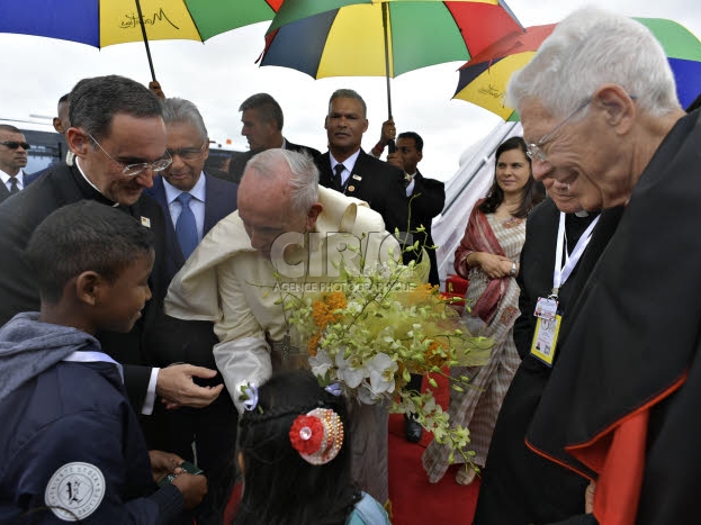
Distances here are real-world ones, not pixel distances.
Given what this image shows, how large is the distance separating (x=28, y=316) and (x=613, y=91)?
167cm

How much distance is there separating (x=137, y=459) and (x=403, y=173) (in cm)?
291

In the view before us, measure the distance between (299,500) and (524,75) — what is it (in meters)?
1.29

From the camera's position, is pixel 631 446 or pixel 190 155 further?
pixel 190 155

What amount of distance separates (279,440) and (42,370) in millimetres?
634

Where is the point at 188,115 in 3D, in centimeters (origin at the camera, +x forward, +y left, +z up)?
(270, 91, 83)

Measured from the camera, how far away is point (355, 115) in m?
3.79

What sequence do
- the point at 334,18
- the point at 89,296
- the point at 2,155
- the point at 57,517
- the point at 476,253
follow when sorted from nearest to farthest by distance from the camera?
the point at 57,517 → the point at 89,296 → the point at 476,253 → the point at 334,18 → the point at 2,155

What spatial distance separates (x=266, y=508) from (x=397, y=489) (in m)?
2.04

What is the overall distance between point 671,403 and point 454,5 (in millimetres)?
3559

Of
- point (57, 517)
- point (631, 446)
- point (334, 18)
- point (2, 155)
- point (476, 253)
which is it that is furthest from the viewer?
point (2, 155)

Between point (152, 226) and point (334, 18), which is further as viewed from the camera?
point (334, 18)

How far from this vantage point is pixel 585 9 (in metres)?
1.23

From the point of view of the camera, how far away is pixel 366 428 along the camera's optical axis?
1.87m

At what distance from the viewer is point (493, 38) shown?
3.74 metres

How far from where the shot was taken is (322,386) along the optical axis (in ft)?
4.56

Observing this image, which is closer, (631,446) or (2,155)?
(631,446)

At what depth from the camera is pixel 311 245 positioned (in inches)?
84.2

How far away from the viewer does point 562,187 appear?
1.87m

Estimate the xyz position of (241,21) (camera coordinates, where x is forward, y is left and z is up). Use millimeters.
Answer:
(3574, 810, 1786)

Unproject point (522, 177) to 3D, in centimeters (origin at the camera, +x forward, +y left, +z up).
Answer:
(339, -120, 60)

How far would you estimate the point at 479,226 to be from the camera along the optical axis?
138 inches

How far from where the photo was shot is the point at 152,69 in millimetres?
3712
